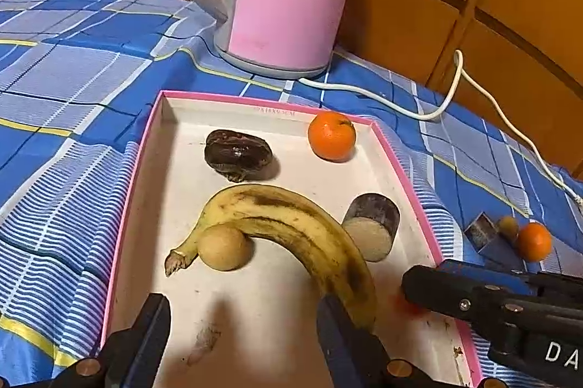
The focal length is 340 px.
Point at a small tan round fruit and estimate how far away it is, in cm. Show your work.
Location: (226, 248)
Edges: (202, 234), (246, 263)
Size in pixels = sqrt((246 - 202)^2 + (263 - 234)^2) = 53 px
True size ≈ 2.9 cm
Distance = focal length * true size / size in pixels = 340 * 2.9 / 53 = 18.6 cm
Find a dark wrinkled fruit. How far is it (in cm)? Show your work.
Location: (238, 153)
Edges: (204, 150), (272, 165)
Size in pixels = sqrt((272 - 204)^2 + (165 - 150)^2) = 70 px
True size ≈ 4.6 cm
Distance = focal length * true size / size in pixels = 340 * 4.6 / 70 = 22.3 cm
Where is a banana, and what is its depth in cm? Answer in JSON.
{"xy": [300, 230], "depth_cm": 19.0}
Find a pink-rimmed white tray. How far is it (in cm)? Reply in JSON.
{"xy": [145, 169], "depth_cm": 20.9}
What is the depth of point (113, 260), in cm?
14.8
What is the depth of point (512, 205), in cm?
31.2
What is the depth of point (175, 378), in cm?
14.6
